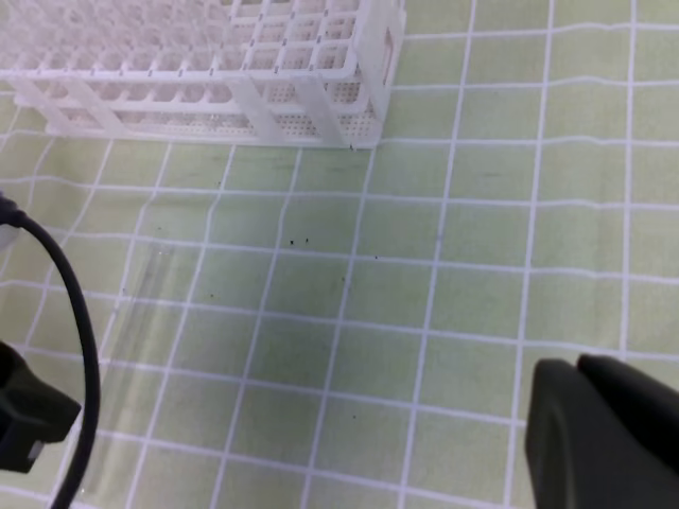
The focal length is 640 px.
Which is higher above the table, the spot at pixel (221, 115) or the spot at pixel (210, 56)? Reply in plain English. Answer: It's the spot at pixel (210, 56).
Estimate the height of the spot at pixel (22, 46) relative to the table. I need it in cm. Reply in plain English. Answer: Its height is 6.2 centimeters.
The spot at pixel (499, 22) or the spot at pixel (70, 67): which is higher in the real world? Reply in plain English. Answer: The spot at pixel (70, 67) is higher.
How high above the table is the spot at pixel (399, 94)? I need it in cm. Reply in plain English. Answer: It's 0.0 centimeters up.
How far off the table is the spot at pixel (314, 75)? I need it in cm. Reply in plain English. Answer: It's 6.7 centimeters up.
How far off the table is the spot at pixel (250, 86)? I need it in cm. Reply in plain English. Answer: Its height is 5.8 centimeters.
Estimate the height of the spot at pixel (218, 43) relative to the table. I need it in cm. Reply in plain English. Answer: Its height is 6.4 centimeters.
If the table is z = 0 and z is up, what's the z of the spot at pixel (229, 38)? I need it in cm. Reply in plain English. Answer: It's 6.4 centimeters up.
